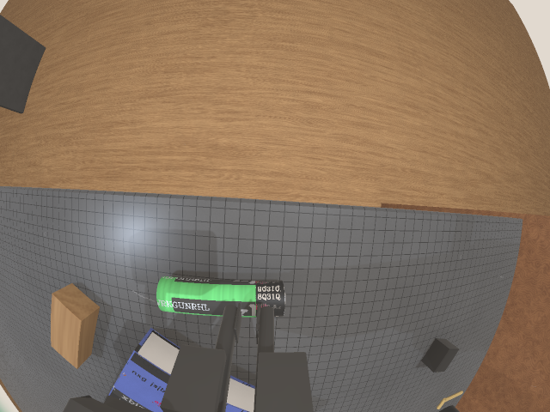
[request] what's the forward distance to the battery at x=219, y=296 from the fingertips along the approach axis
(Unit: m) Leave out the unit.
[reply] 0.010
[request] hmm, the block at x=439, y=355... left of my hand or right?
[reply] right
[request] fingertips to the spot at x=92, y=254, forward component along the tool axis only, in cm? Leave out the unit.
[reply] 2.4
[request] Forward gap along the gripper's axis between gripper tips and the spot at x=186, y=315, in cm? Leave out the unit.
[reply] 1.9
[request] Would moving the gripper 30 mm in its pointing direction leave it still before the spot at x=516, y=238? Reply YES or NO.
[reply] YES
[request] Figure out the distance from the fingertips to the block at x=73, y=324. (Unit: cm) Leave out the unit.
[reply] 13.0
